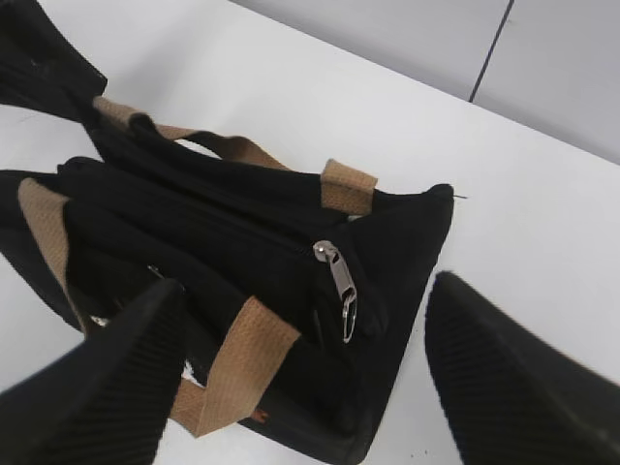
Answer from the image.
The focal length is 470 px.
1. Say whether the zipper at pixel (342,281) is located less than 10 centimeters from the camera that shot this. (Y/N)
N
